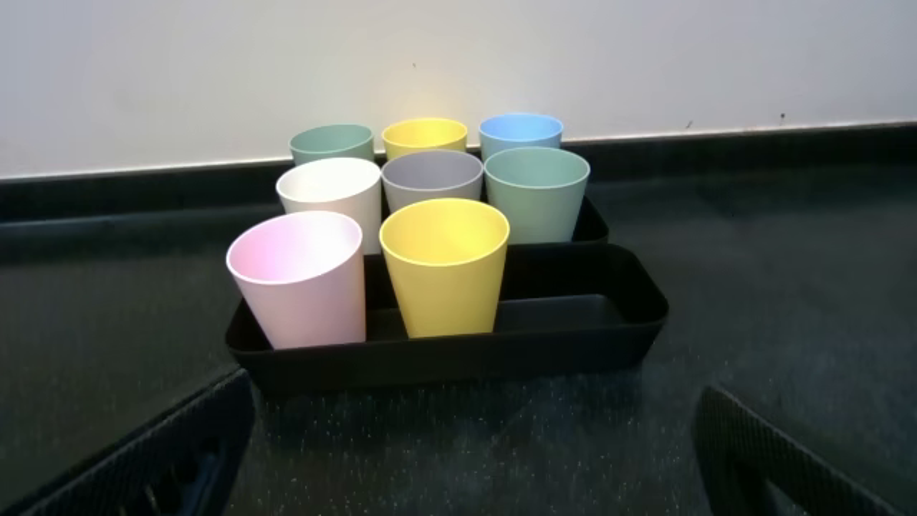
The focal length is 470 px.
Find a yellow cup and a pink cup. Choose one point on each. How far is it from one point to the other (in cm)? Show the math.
Yellow cup: at (444, 235), depth ≈ 31.4 cm
Pink cup: at (294, 258), depth ≈ 30.5 cm
Offset across the image ≈ 10.0 cm
Depth offset = 31.4 - 30.5 = 0.9 cm
Distance = sqrt(offset across the image^2 + depth offset^2) = sqrt(10.0^2 + 0.9^2) = 10.0 cm
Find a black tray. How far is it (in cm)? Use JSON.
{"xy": [583, 307], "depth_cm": 34.7}
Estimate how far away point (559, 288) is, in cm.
35.4
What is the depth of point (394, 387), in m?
0.291
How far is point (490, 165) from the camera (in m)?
0.372
